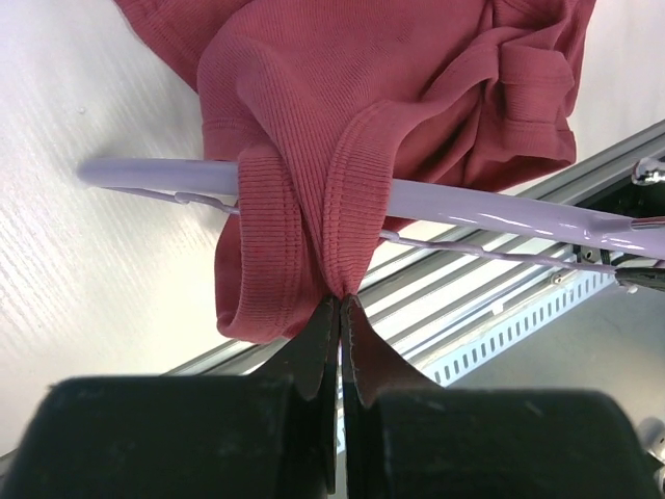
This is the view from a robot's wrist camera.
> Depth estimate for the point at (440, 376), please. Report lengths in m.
0.384 m
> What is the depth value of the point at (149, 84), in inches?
8.4 in
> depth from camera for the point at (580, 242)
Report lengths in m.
0.134 m
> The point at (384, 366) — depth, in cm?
8.1 cm
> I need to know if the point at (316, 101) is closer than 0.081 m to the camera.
no
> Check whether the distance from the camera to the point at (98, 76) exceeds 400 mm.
no
